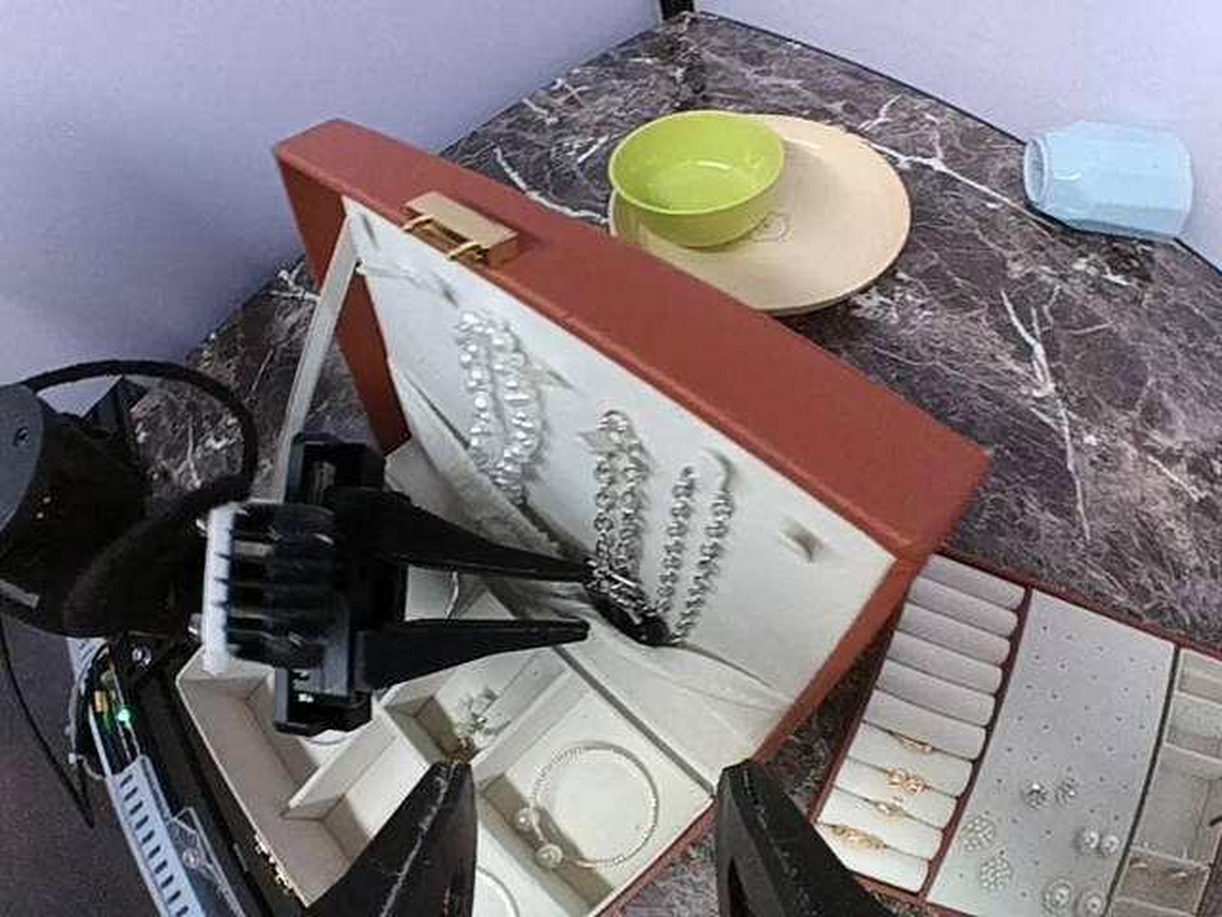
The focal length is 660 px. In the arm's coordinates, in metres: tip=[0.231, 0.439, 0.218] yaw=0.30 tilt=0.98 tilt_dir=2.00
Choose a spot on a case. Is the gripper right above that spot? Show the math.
Case: pixel (846, 482)
Spot straight below the gripper: (687, 794)
Gap right in the picture: about 0.043 m
Gap up in the picture: about 0.043 m
Picture right, in the arm's axes = (cos(yaw), sin(yaw)) = (cos(0.30), sin(0.30)) = (0.955, 0.296)
Picture up, in the arm's axes = (-sin(yaw), cos(yaw)) = (-0.296, 0.955)
Move = gap right * picture right + gap up * picture up = 0.043 * (0.955, 0.296) + 0.043 * (-0.296, 0.955) = (0.028, 0.054) m
New position = tip + move = (0.231, 0.439) + (0.028, 0.054) = (0.259, 0.493) m
Distance to move = sqrt(0.028^2 + 0.054^2) = 0.061 m
Lined up (within 0.02 m)? 0.061 >= 0.02, so no
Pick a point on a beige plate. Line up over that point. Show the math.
Beige plate: pixel (833, 230)
Spot straight below the gripper: (687, 794)
Gap right in the picture: about 0.123 m
Gap up in the picture: about 0.326 m
Picture right, in the arm's axes = (cos(yaw), sin(yaw)) = (cos(0.30), sin(0.30)) = (0.955, 0.296)
Picture up, in the arm's axes = (-sin(yaw), cos(yaw)) = (-0.296, 0.955)
Move = gap right * picture right + gap up * picture up = 0.123 * (0.955, 0.296) + 0.326 * (-0.296, 0.955) = (0.021, 0.348) m
New position = tip + move = (0.231, 0.439) + (0.021, 0.348) = (0.252, 0.787) m
Distance to move = sqrt(0.021^2 + 0.348^2) = 0.349 m
Lined up already (within 0.02 m)? 0.349 >= 0.02, so no
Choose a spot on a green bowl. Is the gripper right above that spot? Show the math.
Green bowl: pixel (697, 172)
Spot straight below the gripper: (687, 794)
Gap right in the picture: about 0.039 m
Gap up in the picture: about 0.388 m
Picture right, in the arm's axes = (cos(yaw), sin(yaw)) = (cos(0.30), sin(0.30)) = (0.955, 0.296)
Picture up, in the arm's axes = (-sin(yaw), cos(yaw)) = (-0.296, 0.955)
Move = gap right * picture right + gap up * picture up = 0.039 * (0.955, 0.296) + 0.388 * (-0.296, 0.955) = (-0.078, 0.382) m
New position = tip + move = (0.231, 0.439) + (-0.078, 0.382) = (0.153, 0.821) m
Distance to move = sqrt((-0.078)^2 + 0.382^2) = 0.390 m
Lined up (within 0.02 m)? 0.390 >= 0.02, so no
